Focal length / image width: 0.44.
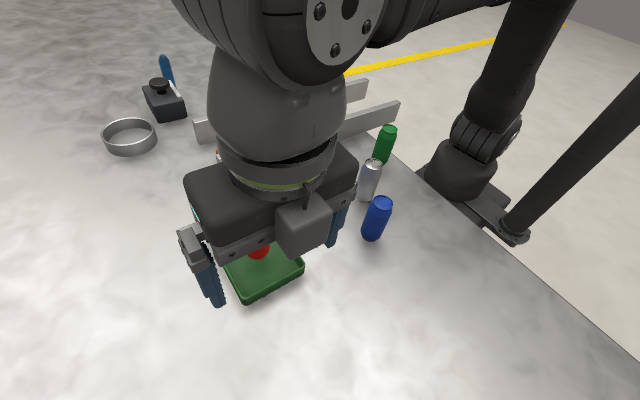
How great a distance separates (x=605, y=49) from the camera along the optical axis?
15.170 ft

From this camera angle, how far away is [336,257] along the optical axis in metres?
0.518

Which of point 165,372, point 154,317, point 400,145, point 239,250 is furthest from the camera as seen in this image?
point 400,145

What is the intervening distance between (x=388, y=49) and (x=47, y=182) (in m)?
3.795

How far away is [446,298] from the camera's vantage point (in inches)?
19.29

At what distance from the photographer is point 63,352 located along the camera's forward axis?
37.9cm

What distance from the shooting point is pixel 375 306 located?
0.467 meters

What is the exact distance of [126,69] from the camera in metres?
0.849

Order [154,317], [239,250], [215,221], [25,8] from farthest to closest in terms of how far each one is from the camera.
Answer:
[25,8] > [154,317] > [239,250] > [215,221]

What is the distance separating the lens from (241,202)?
0.170 m

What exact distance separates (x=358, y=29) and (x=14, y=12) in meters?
1.500

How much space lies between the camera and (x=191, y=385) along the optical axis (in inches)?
14.62

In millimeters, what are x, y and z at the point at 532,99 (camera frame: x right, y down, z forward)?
(2259, -1069, 3150)

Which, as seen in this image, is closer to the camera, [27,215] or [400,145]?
[27,215]

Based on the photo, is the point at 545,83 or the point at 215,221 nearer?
the point at 215,221

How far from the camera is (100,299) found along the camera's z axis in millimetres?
427

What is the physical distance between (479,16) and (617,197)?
4235 mm

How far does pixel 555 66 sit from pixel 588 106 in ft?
3.372

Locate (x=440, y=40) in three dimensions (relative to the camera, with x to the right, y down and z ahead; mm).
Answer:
(1641, -2172, 4035)

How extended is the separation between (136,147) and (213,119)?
57.1 centimetres

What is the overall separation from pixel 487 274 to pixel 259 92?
0.547m

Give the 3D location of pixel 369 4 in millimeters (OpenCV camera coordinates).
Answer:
(18, -72, 109)

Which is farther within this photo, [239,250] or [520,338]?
[520,338]
